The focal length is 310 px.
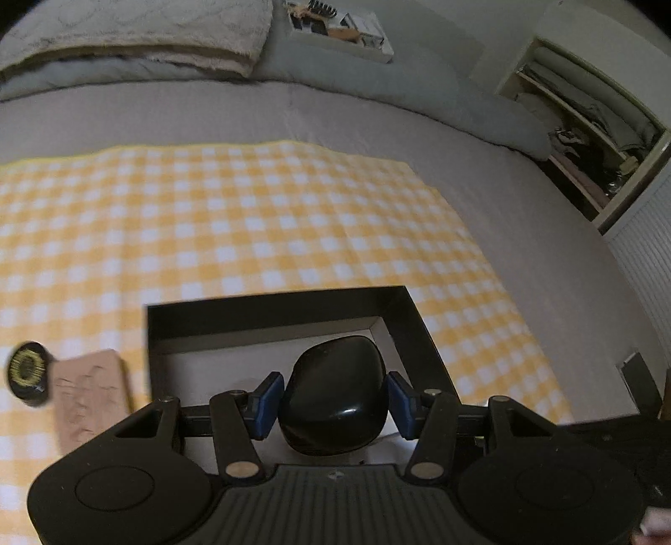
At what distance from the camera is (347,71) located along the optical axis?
2.199 feet

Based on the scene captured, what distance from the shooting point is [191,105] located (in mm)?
453

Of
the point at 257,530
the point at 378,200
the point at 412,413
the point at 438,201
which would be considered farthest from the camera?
the point at 438,201

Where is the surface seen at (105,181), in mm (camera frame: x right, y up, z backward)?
(-283, 152, -285)

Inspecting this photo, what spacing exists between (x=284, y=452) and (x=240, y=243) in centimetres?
20.8

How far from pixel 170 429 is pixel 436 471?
0.235ft

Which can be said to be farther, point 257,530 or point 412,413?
point 412,413

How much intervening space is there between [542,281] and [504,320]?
0.21m

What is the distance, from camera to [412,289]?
0.36 m

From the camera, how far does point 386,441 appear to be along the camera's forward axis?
236mm

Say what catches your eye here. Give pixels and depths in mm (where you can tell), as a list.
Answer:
- open black box [276, 308]: 220 mm
- yellow checked cloth [251, 218]: 333 mm
- gold ring [26, 369]
- pink-tan carved tile [92, 394]: 163 mm
- glossy black rounded case [333, 394]: 127 mm

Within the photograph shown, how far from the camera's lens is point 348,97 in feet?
2.38

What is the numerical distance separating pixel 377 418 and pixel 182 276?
0.737ft

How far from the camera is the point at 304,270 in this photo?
0.32m

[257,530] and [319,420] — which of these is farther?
[319,420]

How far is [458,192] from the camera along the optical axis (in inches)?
22.97

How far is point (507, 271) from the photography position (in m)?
0.47

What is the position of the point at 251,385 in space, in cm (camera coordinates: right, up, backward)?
(-6.4, -6.2, -23.0)
